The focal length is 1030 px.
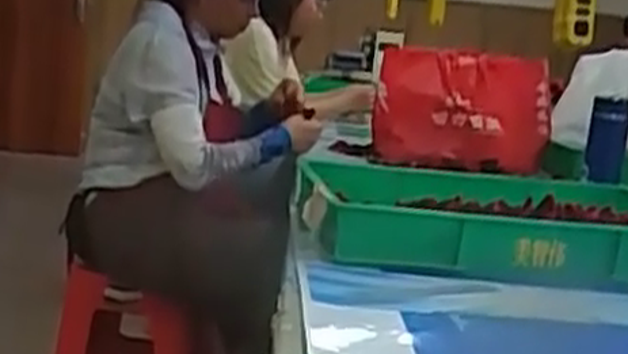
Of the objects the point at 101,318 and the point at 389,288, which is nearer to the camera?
the point at 389,288

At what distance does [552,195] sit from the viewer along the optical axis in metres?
1.455

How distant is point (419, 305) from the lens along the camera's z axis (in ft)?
3.794

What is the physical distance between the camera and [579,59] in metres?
2.348

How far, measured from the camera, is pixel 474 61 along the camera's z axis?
2286mm

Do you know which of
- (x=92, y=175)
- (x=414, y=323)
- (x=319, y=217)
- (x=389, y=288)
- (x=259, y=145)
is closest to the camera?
(x=414, y=323)

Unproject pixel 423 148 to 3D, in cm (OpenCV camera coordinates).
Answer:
(26.3, -6.7, 248.9)

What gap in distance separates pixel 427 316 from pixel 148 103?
1.085 m

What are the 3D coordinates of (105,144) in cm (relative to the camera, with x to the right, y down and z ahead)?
(-44.9, -7.0, 220.1)

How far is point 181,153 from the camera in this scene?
209.4 cm

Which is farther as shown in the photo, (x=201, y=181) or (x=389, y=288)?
(x=201, y=181)

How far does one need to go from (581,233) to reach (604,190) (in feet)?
1.002

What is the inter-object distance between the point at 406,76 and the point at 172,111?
1.690 feet

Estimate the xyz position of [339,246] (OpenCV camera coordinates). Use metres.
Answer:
(0.034, 0.092, 1.367)

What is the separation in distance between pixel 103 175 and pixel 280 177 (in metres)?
0.415

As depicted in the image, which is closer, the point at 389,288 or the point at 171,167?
the point at 389,288

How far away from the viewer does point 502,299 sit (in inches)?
48.48

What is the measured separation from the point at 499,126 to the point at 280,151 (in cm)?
58.8

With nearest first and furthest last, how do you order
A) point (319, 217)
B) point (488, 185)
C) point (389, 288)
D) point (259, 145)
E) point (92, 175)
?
point (389, 288)
point (319, 217)
point (488, 185)
point (259, 145)
point (92, 175)

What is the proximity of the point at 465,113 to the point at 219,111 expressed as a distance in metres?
0.559

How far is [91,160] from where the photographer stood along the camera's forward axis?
7.418 ft

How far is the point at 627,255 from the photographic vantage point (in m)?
1.336

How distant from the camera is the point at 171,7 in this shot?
2153 mm
